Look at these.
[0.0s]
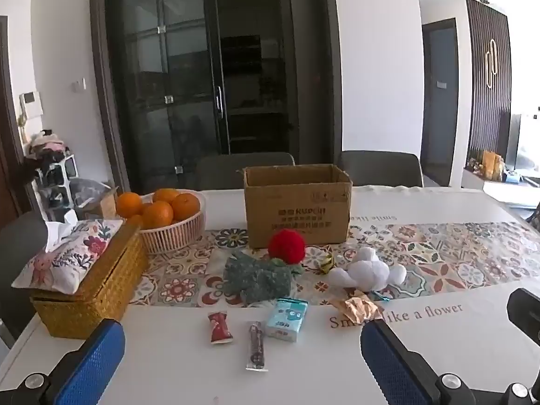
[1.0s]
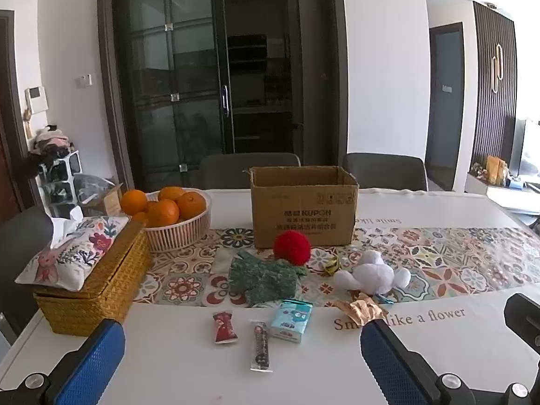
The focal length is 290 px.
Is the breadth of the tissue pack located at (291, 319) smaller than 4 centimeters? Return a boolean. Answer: False
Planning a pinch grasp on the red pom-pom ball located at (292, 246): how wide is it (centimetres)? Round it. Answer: roughly 8 centimeters
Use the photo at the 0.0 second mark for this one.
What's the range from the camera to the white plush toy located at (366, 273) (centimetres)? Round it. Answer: 47 centimeters, roughly.
